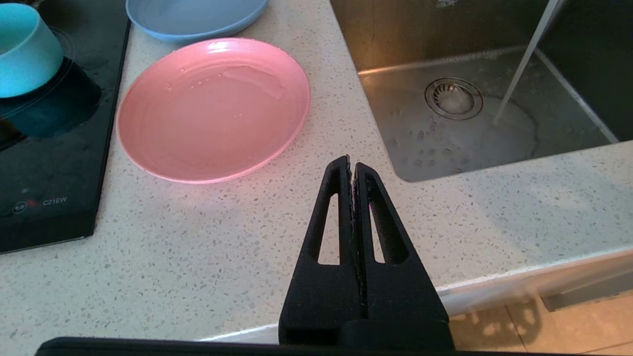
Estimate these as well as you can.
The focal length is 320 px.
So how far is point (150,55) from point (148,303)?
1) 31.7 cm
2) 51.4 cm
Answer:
1)
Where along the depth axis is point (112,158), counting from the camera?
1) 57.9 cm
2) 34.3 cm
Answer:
2)
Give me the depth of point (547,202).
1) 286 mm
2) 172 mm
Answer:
1)
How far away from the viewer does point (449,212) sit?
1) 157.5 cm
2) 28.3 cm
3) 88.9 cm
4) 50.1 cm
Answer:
2)
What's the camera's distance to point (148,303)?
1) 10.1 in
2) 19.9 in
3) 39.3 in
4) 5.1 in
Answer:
1)
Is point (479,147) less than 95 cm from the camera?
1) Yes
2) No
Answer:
1)
